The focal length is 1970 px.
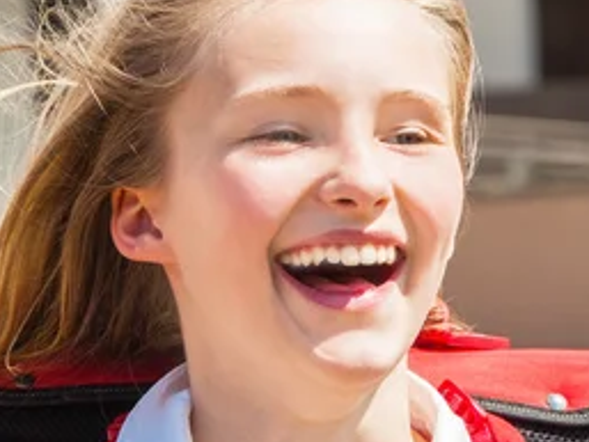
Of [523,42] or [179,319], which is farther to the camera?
[523,42]

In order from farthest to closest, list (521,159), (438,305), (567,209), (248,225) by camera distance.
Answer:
(521,159) → (567,209) → (438,305) → (248,225)

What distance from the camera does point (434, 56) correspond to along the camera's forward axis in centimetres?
183

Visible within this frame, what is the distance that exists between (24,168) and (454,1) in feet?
1.56

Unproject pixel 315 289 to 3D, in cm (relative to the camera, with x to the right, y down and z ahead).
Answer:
(2, 6, 170)

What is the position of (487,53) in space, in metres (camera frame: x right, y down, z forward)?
(1.59, -1.38, 16.32)

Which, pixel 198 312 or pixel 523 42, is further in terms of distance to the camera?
pixel 523 42

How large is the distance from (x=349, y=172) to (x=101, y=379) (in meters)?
0.45

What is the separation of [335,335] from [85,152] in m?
0.41

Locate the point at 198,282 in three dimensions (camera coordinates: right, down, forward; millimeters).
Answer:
(-87, 56, 1771)

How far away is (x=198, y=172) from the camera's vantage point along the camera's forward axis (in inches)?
69.3

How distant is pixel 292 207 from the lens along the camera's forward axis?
1.69 m

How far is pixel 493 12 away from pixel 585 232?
5057 millimetres

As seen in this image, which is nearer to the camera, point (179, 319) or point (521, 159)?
point (179, 319)

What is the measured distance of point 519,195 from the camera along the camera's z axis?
1186 centimetres

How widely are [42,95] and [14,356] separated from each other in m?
0.31

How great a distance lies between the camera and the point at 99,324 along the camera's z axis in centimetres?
203

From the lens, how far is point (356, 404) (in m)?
1.76

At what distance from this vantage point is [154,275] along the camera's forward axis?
2.01m

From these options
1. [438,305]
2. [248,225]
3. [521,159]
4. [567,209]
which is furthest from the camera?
[521,159]

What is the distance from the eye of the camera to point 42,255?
79.2 inches

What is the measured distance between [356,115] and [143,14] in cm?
28

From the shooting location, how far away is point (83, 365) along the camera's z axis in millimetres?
2021
